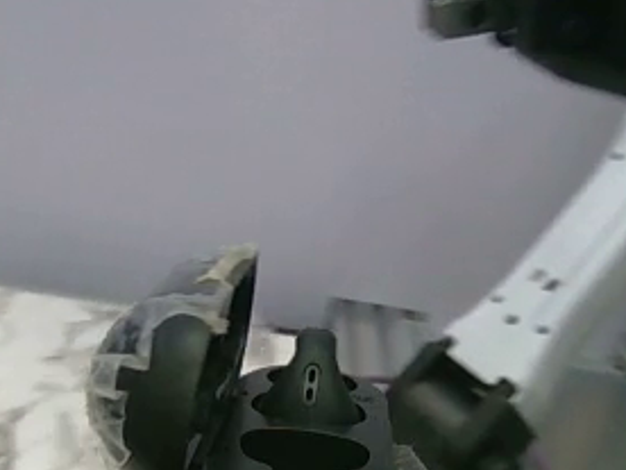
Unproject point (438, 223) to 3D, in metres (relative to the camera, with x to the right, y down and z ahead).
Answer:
(0.111, -0.009, 0.789)

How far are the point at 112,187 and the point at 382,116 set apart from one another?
23.3 cm

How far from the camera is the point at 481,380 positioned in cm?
48.2

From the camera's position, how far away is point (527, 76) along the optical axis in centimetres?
72.9

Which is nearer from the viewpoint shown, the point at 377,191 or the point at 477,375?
the point at 477,375

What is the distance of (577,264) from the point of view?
495 mm

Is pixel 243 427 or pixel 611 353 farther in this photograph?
pixel 611 353

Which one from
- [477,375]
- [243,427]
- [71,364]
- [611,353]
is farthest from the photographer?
[611,353]

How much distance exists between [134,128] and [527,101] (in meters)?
0.319

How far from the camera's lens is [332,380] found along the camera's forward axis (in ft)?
0.411

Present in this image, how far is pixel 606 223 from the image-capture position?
499 mm

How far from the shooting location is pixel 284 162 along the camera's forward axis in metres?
0.756

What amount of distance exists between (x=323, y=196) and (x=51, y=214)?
23.3 centimetres

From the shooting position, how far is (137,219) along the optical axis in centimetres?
77.7

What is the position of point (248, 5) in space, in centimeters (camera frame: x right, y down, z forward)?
(-4.8, -17.0, 69.9)

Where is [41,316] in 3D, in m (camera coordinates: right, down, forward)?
(-0.220, 0.067, 0.725)

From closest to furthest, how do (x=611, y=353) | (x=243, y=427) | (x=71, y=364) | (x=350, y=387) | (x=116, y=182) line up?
1. (x=243, y=427)
2. (x=350, y=387)
3. (x=71, y=364)
4. (x=116, y=182)
5. (x=611, y=353)

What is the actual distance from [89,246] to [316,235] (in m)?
0.198

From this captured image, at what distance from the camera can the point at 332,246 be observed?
79.4cm

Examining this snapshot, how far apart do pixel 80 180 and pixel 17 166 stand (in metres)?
0.052

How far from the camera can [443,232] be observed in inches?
31.20

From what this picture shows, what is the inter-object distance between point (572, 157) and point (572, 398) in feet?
0.688
